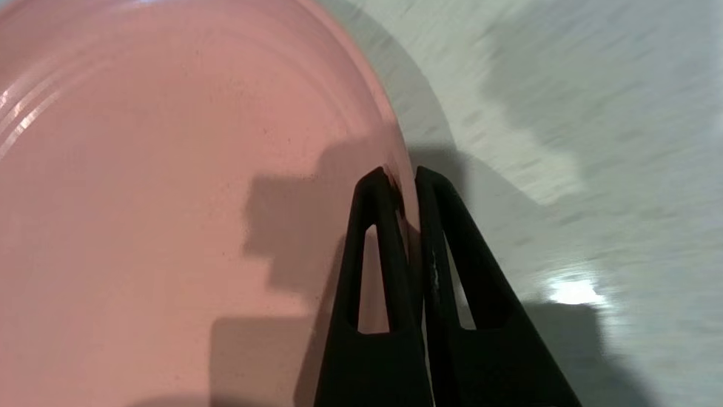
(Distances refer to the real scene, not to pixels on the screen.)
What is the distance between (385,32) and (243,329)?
0.109m

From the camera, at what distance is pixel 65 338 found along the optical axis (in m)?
0.161

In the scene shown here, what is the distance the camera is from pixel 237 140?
0.162 m

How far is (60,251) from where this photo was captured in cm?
16.8

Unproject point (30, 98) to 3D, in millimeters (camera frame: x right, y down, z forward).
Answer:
(-121, -38, 177)

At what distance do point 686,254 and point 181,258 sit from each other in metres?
0.153

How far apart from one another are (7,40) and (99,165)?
0.177 feet

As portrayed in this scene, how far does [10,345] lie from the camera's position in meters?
0.164

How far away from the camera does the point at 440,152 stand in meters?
0.153

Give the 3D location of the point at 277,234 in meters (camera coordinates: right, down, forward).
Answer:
(-0.027, 0.010, 0.153)

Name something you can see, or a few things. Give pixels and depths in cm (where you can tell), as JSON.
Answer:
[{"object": "pale countertop", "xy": [636, 85]}, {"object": "pink plate", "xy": [118, 195], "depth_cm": 16.7}]

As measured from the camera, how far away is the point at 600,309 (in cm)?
13.4

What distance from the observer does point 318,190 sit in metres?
0.151

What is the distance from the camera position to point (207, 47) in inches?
6.60

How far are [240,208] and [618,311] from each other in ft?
0.387
